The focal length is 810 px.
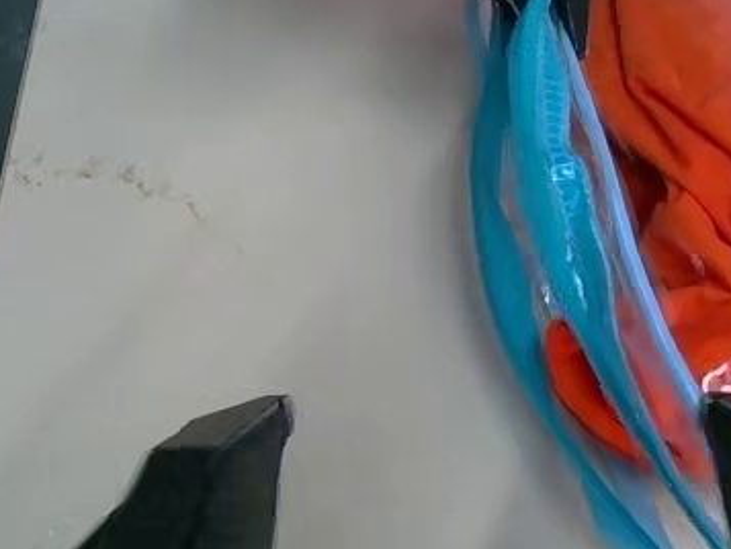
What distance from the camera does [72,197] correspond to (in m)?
0.21

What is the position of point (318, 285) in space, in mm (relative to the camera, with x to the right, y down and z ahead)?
(-11, 3, 195)

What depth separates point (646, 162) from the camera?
0.585 ft

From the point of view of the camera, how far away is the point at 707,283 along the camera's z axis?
16.2 centimetres

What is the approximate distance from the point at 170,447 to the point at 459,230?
13.1 cm

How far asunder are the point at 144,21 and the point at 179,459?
198mm

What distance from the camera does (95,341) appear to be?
187 mm

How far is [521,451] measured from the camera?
0.17m

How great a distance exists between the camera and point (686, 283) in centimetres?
16.4

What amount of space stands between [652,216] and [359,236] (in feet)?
0.23

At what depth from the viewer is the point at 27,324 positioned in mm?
188

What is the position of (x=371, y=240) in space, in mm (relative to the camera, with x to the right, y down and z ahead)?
(2, -8, 202)

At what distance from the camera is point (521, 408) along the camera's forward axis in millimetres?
171

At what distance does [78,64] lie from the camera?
236mm

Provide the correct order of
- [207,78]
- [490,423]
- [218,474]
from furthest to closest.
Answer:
1. [207,78]
2. [490,423]
3. [218,474]

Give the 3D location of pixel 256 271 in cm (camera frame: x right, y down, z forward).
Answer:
(-2.6, 0.0, 19.8)

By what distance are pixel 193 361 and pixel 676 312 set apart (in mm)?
105

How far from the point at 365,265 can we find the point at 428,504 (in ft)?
0.20

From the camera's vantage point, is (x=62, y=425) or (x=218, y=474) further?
(x=62, y=425)

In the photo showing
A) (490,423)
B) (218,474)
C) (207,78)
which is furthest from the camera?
(207,78)

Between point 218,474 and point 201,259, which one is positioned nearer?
point 218,474

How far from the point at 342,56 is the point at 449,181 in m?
0.06

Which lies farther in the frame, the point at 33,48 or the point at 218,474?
the point at 33,48
